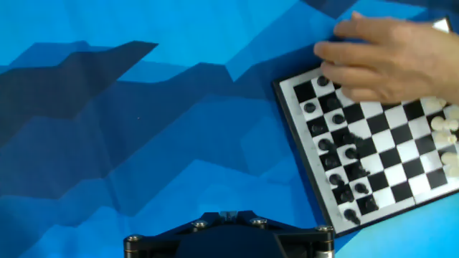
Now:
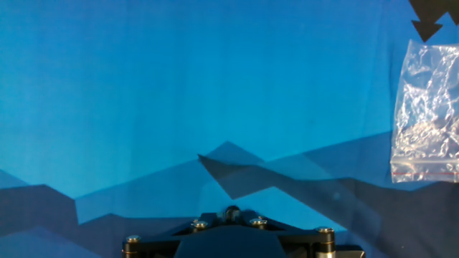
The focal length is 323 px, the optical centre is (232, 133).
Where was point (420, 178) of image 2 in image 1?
out of view
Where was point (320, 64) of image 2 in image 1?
out of view
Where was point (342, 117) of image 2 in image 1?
out of view
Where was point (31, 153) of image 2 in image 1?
[183, 43]
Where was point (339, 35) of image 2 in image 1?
out of view
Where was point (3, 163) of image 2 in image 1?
[166, 58]
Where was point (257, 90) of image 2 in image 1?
out of view
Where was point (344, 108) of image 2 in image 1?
out of view
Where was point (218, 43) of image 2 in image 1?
out of view
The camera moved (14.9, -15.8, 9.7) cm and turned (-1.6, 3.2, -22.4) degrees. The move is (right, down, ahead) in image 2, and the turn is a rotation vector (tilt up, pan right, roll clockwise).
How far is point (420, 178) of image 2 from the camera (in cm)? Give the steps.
In image 1: out of view, so can't triangulate
Depth by eye ≈ 29.8 cm
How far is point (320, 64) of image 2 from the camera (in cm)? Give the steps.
In image 1: out of view, so can't triangulate
Depth by eye ≈ 28.7 cm
